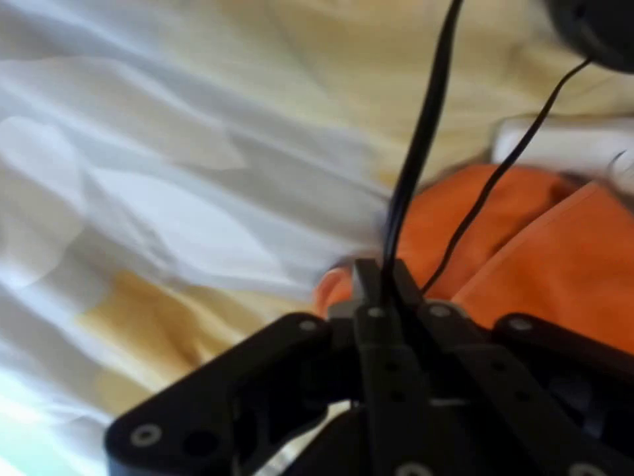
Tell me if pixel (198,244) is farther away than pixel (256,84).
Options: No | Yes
Yes

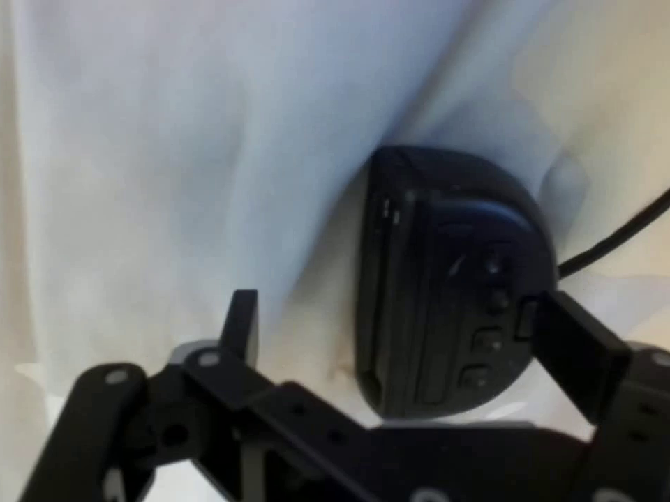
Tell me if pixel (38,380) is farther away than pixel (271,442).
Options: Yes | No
Yes

